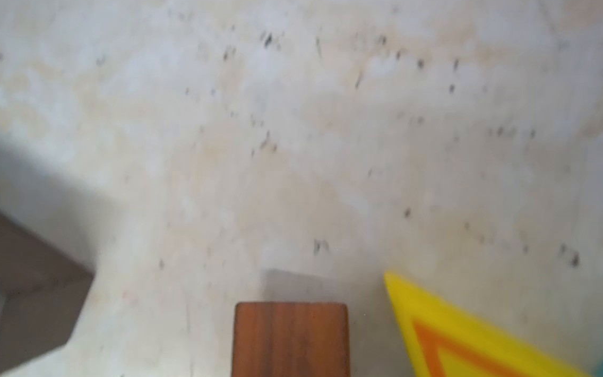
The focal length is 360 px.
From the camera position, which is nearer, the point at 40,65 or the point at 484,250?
the point at 484,250

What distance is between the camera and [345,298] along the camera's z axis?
3.80 inches

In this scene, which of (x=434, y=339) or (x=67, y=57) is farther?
(x=67, y=57)

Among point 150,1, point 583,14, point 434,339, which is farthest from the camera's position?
point 150,1

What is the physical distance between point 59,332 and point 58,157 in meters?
0.051

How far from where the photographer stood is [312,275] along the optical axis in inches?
3.88

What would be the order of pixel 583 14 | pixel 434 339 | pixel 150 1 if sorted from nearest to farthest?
pixel 434 339
pixel 583 14
pixel 150 1

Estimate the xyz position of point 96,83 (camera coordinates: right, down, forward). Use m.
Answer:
(-0.063, -0.029, 0.113)

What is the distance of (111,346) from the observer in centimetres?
10.9

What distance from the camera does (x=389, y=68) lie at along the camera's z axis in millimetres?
97

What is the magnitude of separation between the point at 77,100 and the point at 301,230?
80mm

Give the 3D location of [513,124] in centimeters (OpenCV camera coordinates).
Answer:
(5.2, -1.4, 9.2)

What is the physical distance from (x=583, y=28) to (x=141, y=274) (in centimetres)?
13.1

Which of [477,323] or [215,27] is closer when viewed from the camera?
[477,323]

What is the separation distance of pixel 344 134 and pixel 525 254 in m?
0.054

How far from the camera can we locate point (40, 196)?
115mm

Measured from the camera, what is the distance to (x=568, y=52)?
9.0 cm

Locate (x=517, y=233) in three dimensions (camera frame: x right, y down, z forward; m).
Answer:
(0.054, 0.011, 0.090)

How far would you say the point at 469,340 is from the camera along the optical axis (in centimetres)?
7.0

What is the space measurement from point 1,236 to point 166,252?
0.162 ft

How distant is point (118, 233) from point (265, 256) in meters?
0.048

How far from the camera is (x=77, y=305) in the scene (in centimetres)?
10.8

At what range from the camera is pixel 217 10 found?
0.107m
